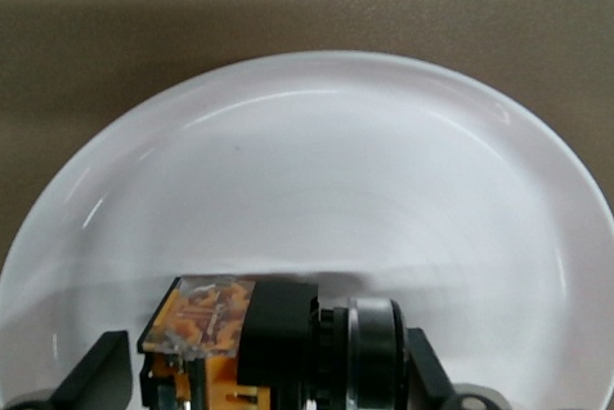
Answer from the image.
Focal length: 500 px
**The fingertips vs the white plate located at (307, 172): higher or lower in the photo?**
The fingertips are lower in the photo.

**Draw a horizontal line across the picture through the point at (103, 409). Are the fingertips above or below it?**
The fingertips appear above the point at (103, 409) in the picture.

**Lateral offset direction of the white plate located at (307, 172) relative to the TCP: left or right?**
Right for the white plate located at (307, 172).

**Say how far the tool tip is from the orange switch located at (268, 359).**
Estimated at 4 centimetres.

